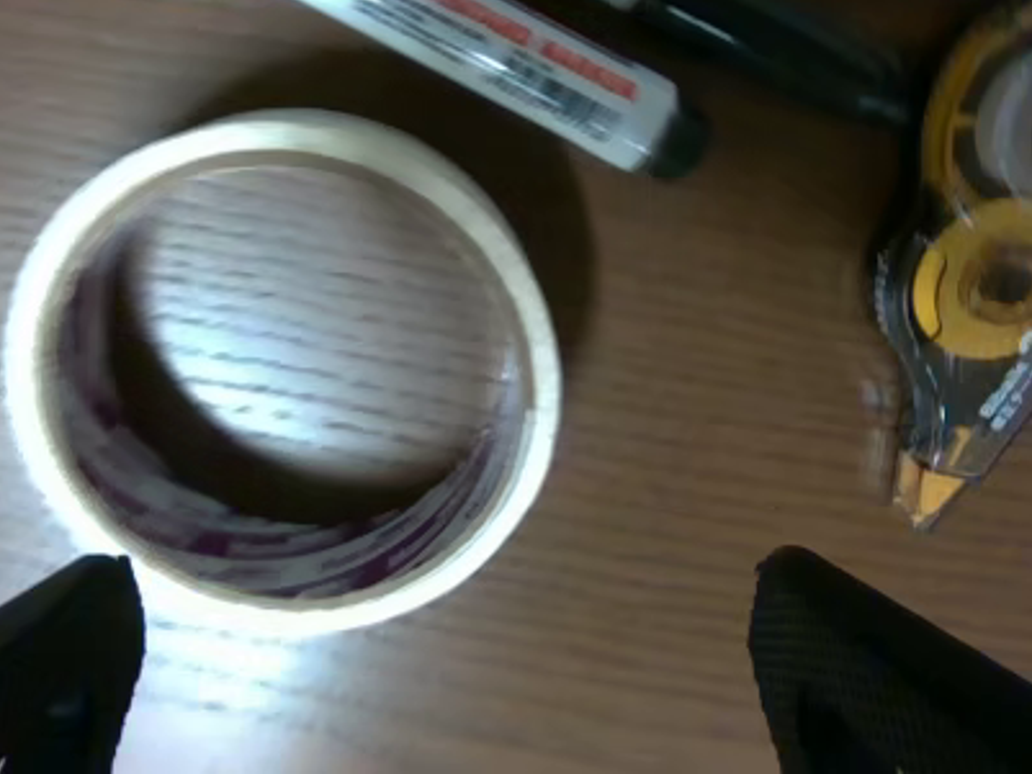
### What's the minimum gripper opening that fits around the tape roll at pixel x=243, y=572?
approximately 8.9 centimetres

### What's the camera depth reading for the tape roll at pixel x=243, y=572?
approximately 15.3 centimetres

